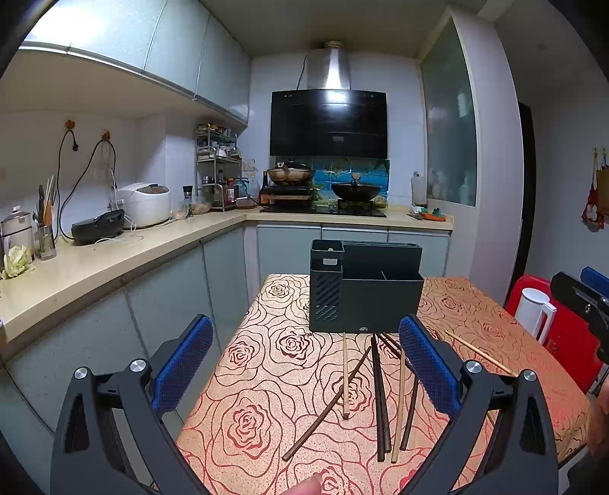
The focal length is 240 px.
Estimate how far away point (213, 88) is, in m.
1.08
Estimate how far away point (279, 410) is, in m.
0.25
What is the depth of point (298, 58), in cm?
142.3
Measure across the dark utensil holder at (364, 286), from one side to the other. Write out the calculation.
Actual span ≈ 16.9 cm
Edges: (364, 332), (367, 242)
Span in the image = √((367 - 364)² + (332 - 242)²) = 90 px
